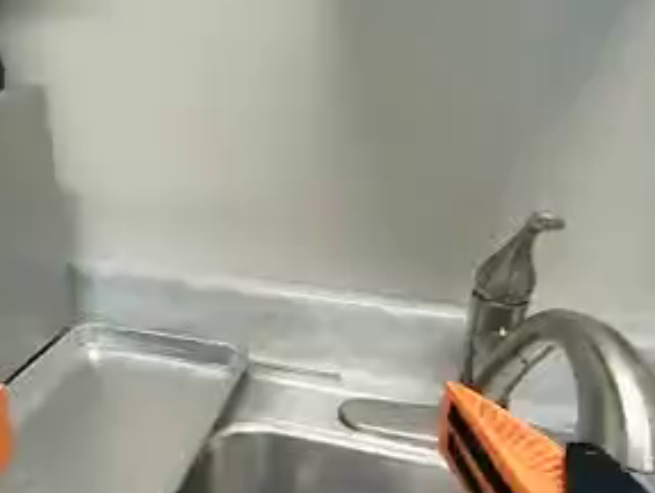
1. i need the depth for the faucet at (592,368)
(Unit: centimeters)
35.1 cm
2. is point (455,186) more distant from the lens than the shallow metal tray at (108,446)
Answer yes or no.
Yes
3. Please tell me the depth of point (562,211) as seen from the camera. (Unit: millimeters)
598 mm
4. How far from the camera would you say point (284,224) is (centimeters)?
63.9 cm
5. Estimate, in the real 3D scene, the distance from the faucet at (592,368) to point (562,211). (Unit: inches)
11.0 in
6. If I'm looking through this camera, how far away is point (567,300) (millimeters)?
630 mm
